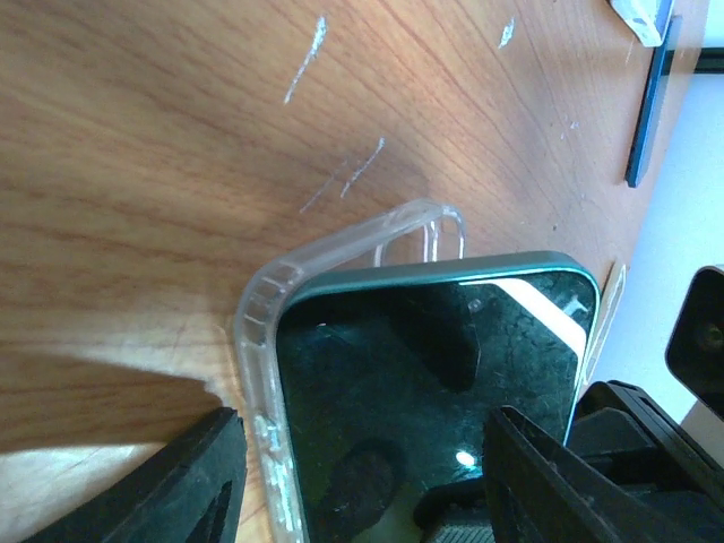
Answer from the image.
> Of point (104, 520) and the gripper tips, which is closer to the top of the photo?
the gripper tips
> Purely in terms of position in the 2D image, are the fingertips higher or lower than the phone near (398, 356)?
lower
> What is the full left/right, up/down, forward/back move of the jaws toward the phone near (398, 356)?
right 0.7 centimeters; up 1.5 centimeters; forward 0.7 centimeters
